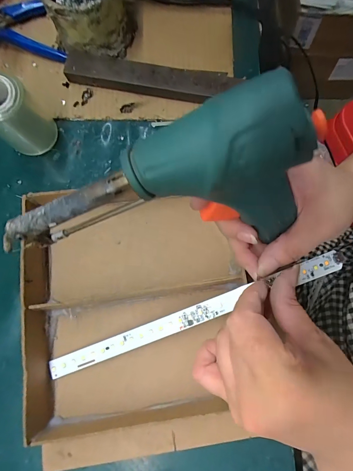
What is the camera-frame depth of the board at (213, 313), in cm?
25.1
